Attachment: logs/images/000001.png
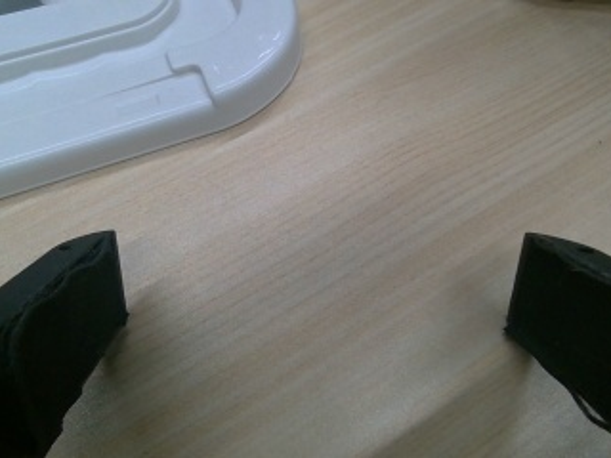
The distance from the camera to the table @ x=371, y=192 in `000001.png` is 11.4 centimeters.
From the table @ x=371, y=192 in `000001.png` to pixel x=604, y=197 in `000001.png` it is 6.4 centimeters.
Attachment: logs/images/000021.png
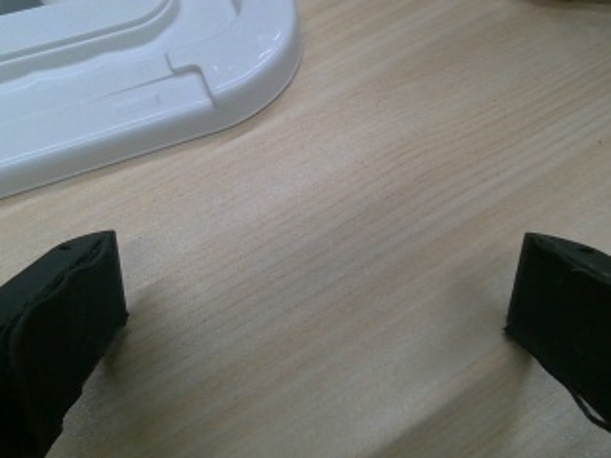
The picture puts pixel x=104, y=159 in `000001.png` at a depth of 11.1 centimeters.
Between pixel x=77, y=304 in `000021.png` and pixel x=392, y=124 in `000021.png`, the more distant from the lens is pixel x=392, y=124 in `000021.png`.
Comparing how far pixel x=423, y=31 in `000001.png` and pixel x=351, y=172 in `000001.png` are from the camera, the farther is pixel x=423, y=31 in `000001.png`.
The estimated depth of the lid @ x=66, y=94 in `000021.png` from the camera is 11.4 centimeters.
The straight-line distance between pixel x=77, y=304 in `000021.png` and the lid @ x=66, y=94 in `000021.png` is 7.5 centimeters.
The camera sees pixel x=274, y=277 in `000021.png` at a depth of 10.2 centimeters.
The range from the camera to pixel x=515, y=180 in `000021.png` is 11.9 centimeters.
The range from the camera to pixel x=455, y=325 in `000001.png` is 9.9 centimeters.
